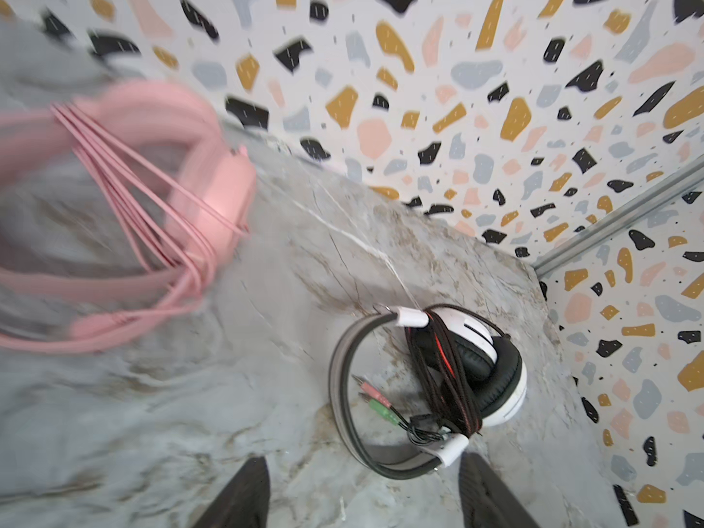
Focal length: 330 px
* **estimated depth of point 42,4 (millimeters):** 375
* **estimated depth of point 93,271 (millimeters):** 275
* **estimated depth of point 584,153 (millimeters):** 529
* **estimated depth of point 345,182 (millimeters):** 506
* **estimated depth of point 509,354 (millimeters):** 339
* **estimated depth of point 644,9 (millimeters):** 384
